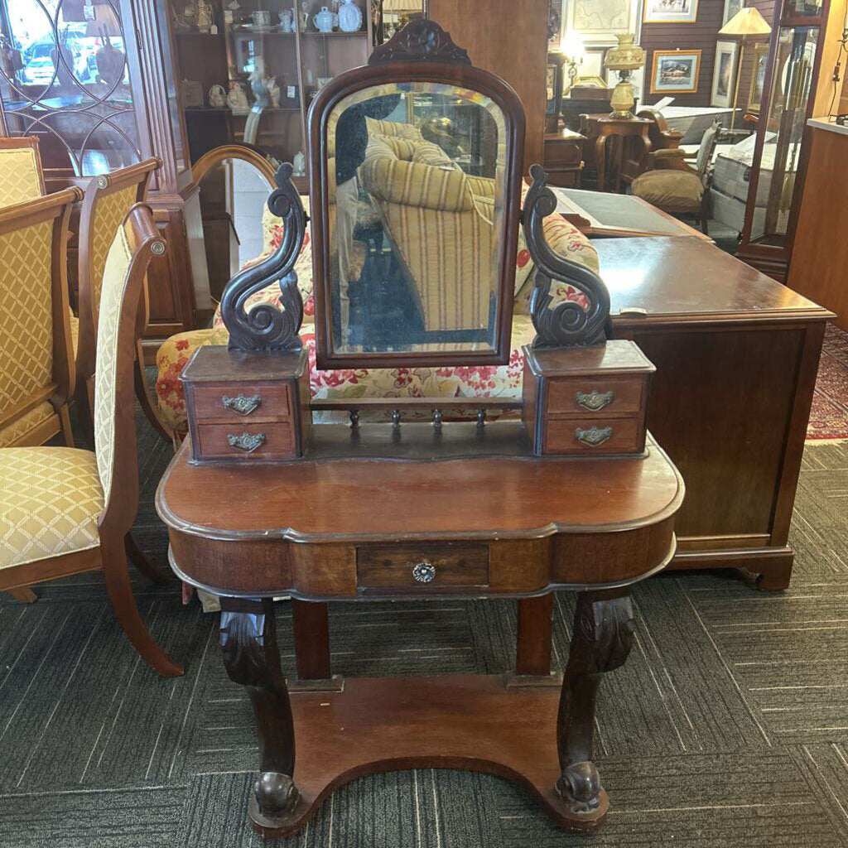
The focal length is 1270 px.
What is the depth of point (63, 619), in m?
3.70
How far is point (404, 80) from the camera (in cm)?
256.8
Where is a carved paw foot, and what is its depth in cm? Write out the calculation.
Location: (580, 787)
Edges: (576, 763), (584, 812)
Apparent size = √((584 - 576)² + (812 - 763)²) = 50 px
Real size ≈ 11.6 cm
Depth = focal length · real size / apparent size = 1270 · 11.6 / 50 = 294.6 cm
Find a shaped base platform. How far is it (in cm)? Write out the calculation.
Location: (425, 739)
Edges: (297, 741), (555, 739)
Apparent size = √((555 - 297)² + (741 - 739)²) = 258 px
Real size ≈ 62.6 cm
Depth = focal length · real size / apparent size = 1270 · 62.6 / 258 = 308.1 cm
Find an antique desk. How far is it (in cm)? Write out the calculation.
Location: (412, 465)
Edges: (407, 26), (430, 763)
Apparent size = √((430 - 407)² + (763 - 26)²) = 737 px
Real size ≈ 156.2 cm
Depth = focal length · real size / apparent size = 1270 · 156.2 / 737 = 269.2 cm
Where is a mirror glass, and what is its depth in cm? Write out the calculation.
Location: (416, 219)
Edges: (411, 349), (418, 81)
Apparent size = √((418 - 411)² + (349 - 81)²) = 268 px
Real size ≈ 56.6 cm
Depth = focal length · real size / apparent size = 1270 · 56.6 / 268 = 268.2 cm
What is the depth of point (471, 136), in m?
2.62
